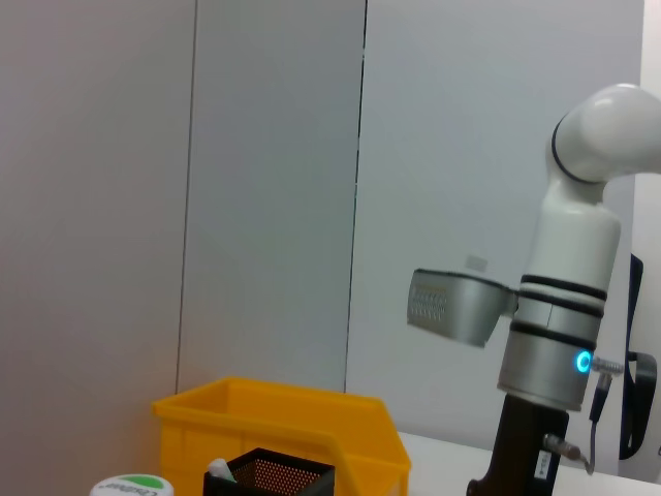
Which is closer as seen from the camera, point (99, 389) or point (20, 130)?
point (20, 130)

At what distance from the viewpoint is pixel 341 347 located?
39.72 inches

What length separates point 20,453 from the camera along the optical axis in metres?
0.502

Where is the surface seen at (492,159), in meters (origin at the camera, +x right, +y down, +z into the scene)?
(0.250, -0.135, 0.938)

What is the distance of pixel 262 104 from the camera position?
770 millimetres

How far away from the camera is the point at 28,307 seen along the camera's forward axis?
499mm

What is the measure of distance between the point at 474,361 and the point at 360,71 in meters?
0.487

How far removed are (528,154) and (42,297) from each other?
2.251 ft

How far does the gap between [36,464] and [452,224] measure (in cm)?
65.5

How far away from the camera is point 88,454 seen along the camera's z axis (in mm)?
563

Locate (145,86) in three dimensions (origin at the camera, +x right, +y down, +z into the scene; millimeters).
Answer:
(-167, -154, 593)

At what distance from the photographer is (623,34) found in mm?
868

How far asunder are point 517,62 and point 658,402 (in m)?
1.673

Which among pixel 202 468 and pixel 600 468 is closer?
pixel 202 468

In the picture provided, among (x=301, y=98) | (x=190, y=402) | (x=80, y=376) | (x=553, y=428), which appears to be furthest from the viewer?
(x=301, y=98)

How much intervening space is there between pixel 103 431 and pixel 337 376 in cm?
48.2

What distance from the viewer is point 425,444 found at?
0.898 m

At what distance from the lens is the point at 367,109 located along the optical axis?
1013mm

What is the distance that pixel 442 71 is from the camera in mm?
966

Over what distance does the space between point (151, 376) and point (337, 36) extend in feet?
1.864

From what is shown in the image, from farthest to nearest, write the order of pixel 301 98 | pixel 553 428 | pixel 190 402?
pixel 301 98 → pixel 190 402 → pixel 553 428

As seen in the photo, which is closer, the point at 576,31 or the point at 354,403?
the point at 354,403

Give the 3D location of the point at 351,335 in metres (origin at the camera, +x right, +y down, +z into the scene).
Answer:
(0.046, 0.139, 1.027)
